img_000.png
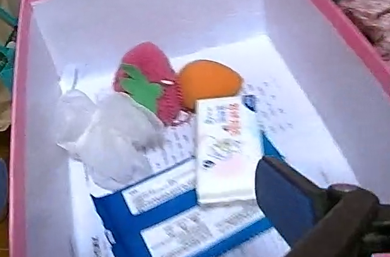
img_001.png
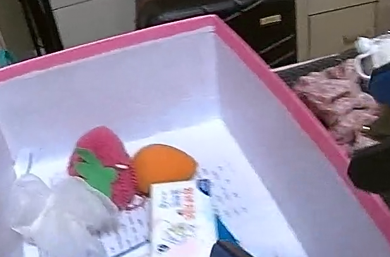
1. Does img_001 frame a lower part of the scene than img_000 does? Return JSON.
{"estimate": "no"}
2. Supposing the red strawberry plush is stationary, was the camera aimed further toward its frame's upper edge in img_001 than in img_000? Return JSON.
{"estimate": "yes"}
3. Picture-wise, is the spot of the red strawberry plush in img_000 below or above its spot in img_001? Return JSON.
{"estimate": "above"}
